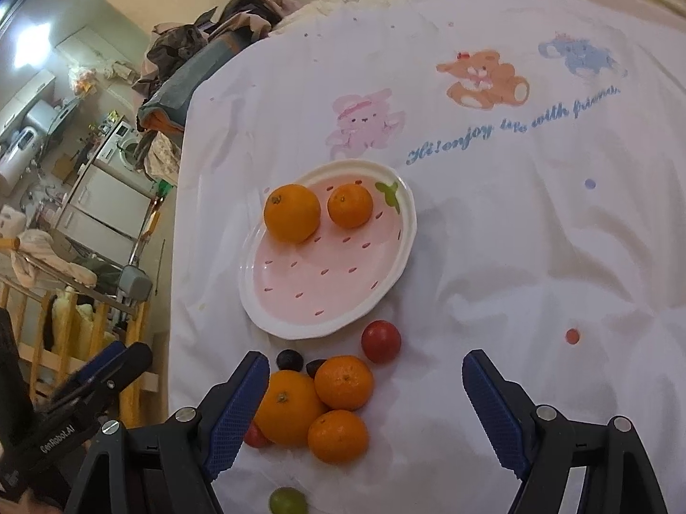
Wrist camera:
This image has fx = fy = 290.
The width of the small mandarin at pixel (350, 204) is 4.4 cm.
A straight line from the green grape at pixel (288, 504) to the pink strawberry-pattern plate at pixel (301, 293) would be 19.7 cm long.
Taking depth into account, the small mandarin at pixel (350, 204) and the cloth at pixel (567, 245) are 19.2 cm apart.
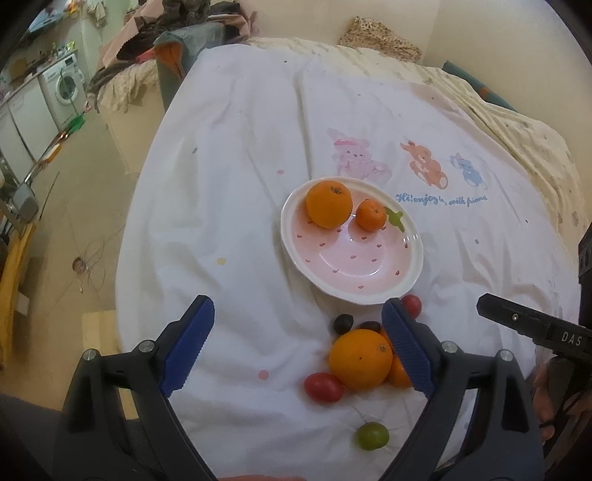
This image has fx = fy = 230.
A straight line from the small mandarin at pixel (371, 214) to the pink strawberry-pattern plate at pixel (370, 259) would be 6.0 cm long.
